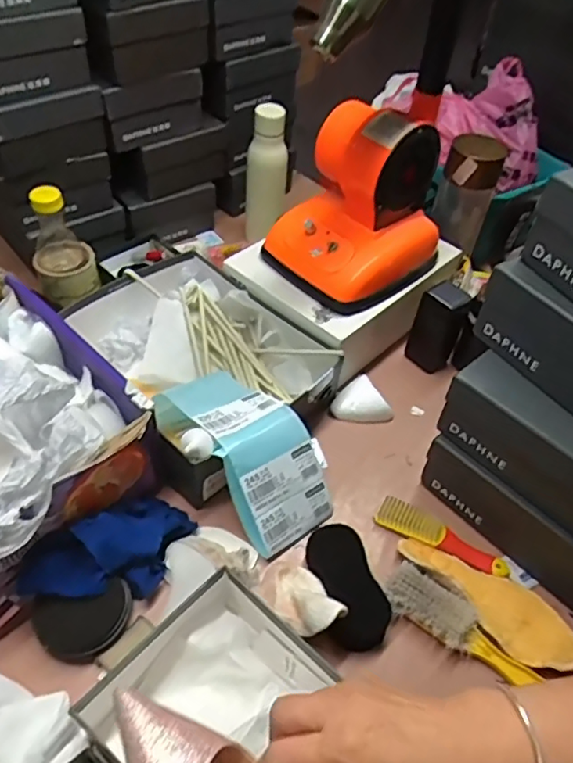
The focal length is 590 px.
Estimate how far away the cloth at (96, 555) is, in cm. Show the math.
Endpoints: (17, 592), (197, 526)
Real span ≈ 20.2 cm
Span in pixels = sqrt((197 - 17)^2 + (592 - 526)^2) = 192 px
Depth = focal length * real span / span in pixels = 590 * 20.2 / 192 = 62.1 cm
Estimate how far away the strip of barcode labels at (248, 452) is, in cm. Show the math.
Endpoints: (193, 380), (315, 528)
Real span ≈ 22.8 cm
Span in pixels = sqrt((315 - 193)^2 + (528 - 380)^2) = 192 px
Depth = focal length * real span / span in pixels = 590 * 22.8 / 192 = 70.1 cm
